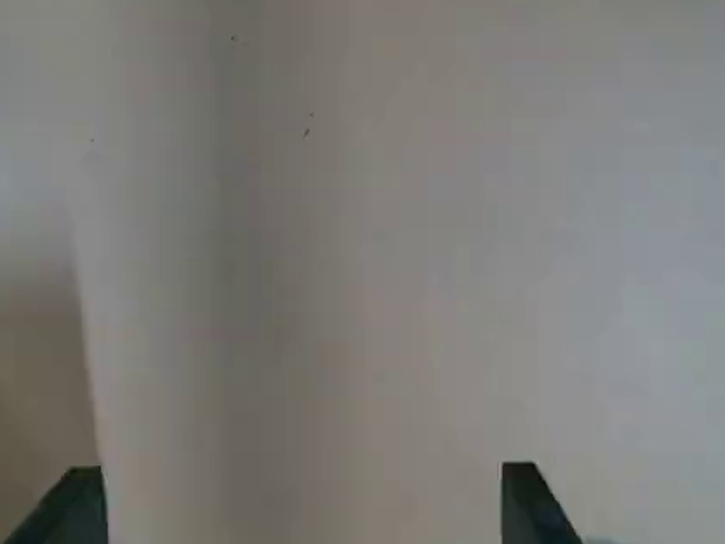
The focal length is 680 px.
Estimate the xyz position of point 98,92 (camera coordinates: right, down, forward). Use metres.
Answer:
(-0.230, -0.156, 0.570)

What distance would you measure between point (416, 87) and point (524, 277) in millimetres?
197

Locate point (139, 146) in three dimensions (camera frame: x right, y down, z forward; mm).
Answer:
(-196, -111, 583)

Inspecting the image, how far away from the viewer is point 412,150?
0.586m

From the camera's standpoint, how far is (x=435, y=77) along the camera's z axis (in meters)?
0.568

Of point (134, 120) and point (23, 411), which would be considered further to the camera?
point (23, 411)

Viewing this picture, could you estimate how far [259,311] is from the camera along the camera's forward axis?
0.625 metres

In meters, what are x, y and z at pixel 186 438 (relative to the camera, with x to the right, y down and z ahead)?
(-0.171, 0.162, 0.661)

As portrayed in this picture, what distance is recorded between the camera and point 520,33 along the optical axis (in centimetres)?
55.9

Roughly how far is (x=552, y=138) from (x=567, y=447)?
0.299 m

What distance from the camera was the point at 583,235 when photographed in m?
0.607

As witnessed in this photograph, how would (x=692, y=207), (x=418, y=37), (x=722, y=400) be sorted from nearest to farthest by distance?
(x=418, y=37), (x=692, y=207), (x=722, y=400)

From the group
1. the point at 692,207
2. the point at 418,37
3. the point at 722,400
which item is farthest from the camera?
the point at 722,400

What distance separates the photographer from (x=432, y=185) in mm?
594

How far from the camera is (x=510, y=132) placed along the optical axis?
0.582 metres

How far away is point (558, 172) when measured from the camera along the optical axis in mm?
592

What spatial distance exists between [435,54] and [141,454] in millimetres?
470

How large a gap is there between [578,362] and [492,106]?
0.827 ft

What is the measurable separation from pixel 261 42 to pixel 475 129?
7.80 inches

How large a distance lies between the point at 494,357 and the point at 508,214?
0.446ft

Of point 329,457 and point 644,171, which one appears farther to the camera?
point 329,457

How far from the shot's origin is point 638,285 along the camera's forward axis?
2.034ft

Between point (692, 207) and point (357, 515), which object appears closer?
point (692, 207)
